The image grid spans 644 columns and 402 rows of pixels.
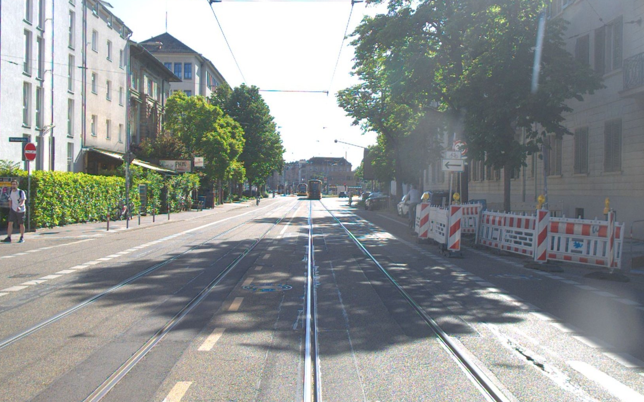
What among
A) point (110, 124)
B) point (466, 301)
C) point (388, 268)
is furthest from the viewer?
point (110, 124)

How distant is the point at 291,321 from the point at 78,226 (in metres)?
19.4

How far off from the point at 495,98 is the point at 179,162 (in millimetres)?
37621

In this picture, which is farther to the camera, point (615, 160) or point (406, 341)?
point (615, 160)

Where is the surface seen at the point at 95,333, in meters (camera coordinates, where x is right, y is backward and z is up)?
(-2.41, -6.81, -1.34)

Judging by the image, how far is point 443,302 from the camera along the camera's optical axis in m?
8.83

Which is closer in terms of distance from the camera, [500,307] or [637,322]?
[637,322]

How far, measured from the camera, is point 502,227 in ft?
59.5

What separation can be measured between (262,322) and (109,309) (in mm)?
2183

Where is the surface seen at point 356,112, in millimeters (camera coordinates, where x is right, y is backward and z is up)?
(2389, -44318, 5888)

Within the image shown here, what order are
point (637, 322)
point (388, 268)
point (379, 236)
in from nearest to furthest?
point (637, 322) < point (388, 268) < point (379, 236)

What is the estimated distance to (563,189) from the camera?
86.2 ft

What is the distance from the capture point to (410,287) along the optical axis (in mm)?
10223

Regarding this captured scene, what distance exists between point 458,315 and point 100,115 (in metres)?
43.0

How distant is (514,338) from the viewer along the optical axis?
6717mm

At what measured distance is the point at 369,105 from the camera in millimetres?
41193

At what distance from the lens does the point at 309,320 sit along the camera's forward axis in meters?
7.64

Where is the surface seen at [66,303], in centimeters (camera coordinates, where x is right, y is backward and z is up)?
(-341, -854, -130)

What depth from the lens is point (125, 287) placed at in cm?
995

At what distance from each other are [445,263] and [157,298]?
6809 mm

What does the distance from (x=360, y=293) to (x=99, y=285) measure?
4.13 m

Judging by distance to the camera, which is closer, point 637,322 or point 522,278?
point 637,322

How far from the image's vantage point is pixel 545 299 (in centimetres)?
915
